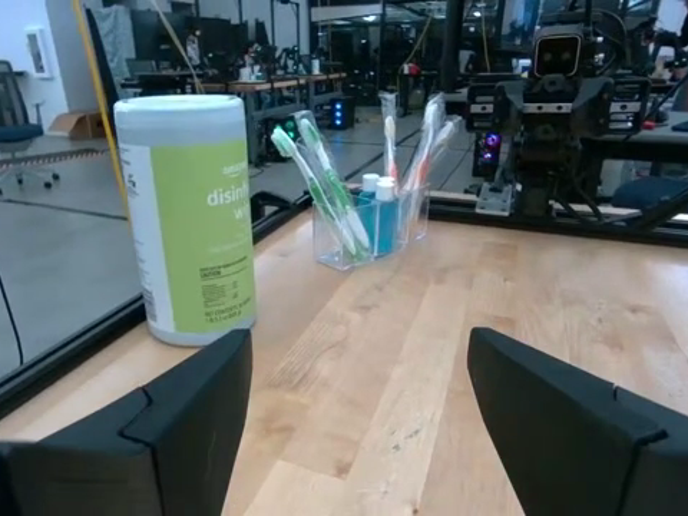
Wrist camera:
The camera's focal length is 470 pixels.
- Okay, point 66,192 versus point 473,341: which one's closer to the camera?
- point 473,341
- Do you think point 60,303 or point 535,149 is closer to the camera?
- point 535,149
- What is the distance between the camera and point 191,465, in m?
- 0.07 m
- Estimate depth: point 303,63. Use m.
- 4.85 m
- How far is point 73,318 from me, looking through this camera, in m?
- 2.02 m
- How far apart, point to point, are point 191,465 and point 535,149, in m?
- 0.70 m
